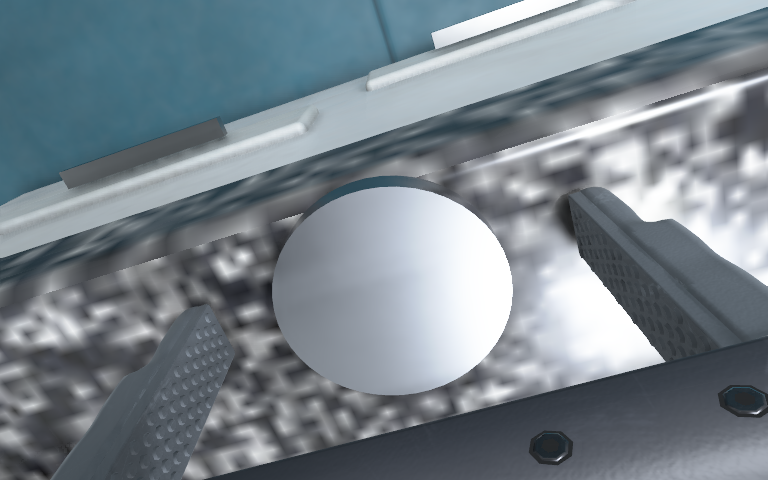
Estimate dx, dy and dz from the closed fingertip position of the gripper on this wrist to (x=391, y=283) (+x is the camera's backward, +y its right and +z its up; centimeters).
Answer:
(0.7, 0.0, -0.1)

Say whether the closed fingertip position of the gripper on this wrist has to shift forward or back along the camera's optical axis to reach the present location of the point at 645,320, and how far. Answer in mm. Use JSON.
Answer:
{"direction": "back", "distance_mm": 48}

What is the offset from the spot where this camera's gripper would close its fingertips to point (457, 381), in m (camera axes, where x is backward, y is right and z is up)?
(-0.020, 0.023, -0.036)

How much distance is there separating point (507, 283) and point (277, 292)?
67mm

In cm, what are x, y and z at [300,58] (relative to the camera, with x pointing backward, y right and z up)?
(-100.4, -16.3, 35.4)

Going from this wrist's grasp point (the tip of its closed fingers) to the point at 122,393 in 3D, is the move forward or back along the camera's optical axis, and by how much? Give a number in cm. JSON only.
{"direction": "back", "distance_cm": 3.1}

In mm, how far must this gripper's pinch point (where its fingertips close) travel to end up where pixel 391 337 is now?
18

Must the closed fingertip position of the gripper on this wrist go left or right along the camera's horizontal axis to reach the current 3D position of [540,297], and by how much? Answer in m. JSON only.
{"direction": "right", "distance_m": 0.047}

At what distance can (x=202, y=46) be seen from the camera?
0.995 m

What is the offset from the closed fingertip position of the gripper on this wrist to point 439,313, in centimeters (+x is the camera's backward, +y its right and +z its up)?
(0.3, 1.5, -1.0)

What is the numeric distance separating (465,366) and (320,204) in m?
0.068

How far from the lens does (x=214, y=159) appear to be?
636 mm

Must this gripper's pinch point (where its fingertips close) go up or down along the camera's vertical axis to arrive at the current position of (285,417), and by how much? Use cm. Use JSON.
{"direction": "down", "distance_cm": 5.1}

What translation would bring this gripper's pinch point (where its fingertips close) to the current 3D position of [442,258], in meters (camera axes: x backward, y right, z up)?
(0.011, 0.015, 0.007)

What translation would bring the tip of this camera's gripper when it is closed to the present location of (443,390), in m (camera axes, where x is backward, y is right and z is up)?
(-0.021, 0.019, -0.040)

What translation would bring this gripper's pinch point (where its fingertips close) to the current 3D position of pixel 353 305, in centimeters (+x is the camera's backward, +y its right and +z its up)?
(0.4, -1.1, -0.7)

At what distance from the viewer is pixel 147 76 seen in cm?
101.8

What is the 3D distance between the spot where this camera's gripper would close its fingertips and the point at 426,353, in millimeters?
26

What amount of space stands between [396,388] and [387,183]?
0.067 m

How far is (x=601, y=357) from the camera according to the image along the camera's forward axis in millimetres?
171
